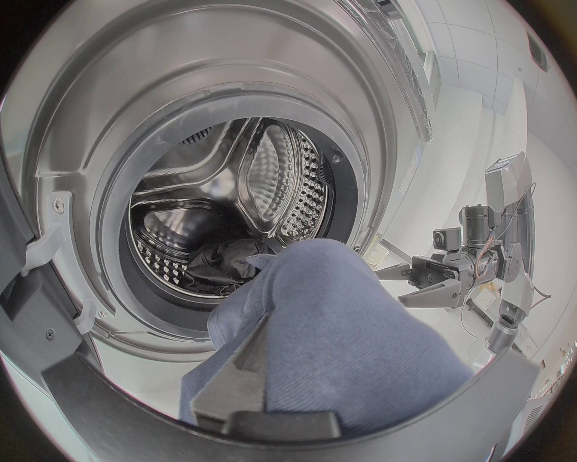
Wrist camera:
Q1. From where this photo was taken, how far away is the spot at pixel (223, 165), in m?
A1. 0.327 m

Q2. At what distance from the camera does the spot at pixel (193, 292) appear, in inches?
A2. 9.0 in

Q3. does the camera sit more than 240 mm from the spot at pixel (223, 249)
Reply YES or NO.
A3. YES

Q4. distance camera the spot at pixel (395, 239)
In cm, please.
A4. 205.6 cm

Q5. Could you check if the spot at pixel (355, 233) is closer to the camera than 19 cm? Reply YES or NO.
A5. NO

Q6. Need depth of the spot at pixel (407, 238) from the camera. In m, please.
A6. 1.903 m

